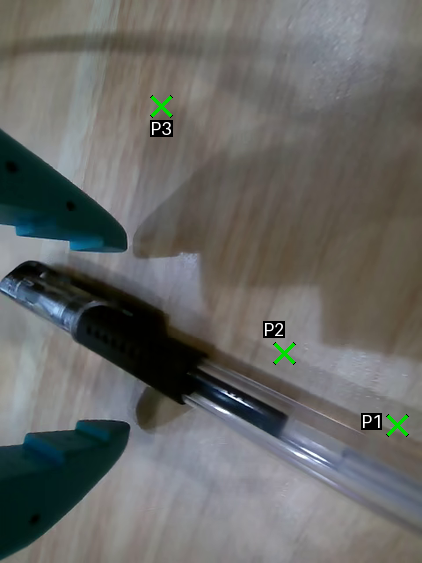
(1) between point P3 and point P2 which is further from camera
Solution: point P3
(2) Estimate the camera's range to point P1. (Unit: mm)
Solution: roughly 82 mm
